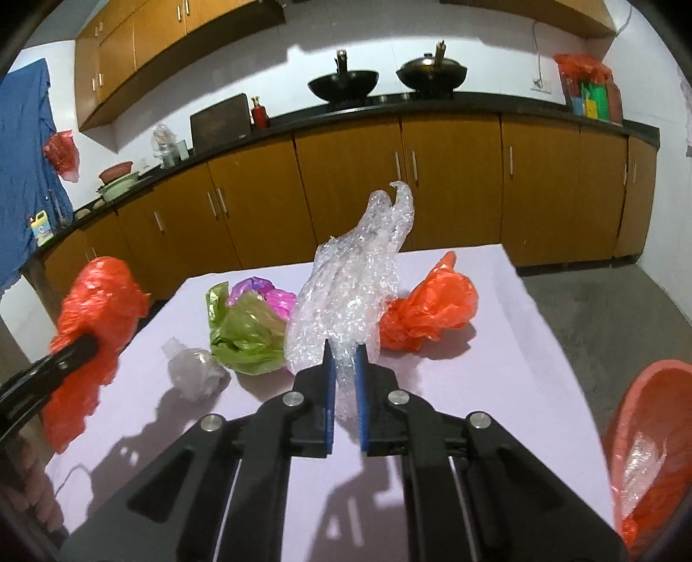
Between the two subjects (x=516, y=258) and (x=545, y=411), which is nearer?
(x=545, y=411)

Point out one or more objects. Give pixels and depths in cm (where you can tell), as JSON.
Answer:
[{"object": "green bag", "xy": [246, 333], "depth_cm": 20.7}, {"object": "red bin", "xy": [648, 454]}, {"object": "purple bag", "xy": [263, 294]}, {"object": "crushed clear bottle", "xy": [195, 371]}, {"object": "pale lilac cloth", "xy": [497, 388], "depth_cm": 18.3}]

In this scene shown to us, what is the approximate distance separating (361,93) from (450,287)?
43.12 inches

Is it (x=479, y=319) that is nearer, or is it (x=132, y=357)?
(x=479, y=319)

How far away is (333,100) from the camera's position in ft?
3.149

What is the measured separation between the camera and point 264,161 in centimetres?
89.5

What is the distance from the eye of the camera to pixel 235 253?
113.1 cm

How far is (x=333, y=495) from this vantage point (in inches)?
5.55

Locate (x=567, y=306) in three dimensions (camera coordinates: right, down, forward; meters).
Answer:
(0.944, 0.103, 0.825)

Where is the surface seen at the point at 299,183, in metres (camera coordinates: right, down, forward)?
(-0.170, -0.369, 0.934)

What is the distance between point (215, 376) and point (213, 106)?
1.644 metres

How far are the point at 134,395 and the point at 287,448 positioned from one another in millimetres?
317

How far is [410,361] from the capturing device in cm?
23.4

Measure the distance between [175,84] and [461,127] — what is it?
177.1 cm

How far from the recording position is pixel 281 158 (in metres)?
0.884

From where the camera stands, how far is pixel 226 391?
236 millimetres

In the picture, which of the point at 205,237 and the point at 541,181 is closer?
the point at 541,181

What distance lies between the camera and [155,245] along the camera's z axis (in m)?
1.153
